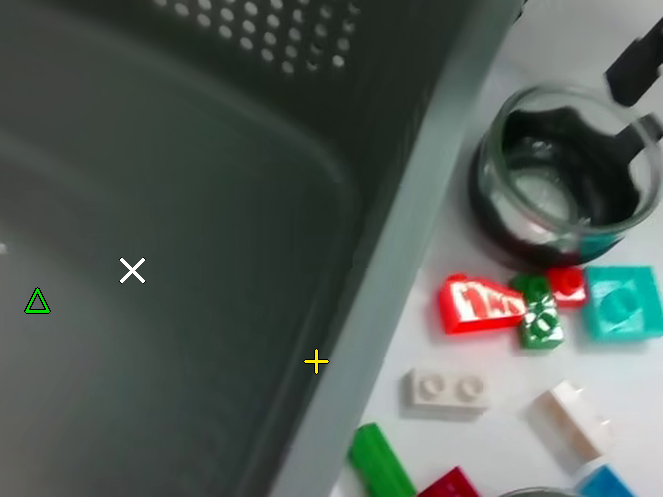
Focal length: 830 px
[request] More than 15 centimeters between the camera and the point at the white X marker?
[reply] yes
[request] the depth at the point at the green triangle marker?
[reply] approximately 32.3 centimeters
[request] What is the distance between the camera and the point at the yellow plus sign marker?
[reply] approximately 32.7 centimeters
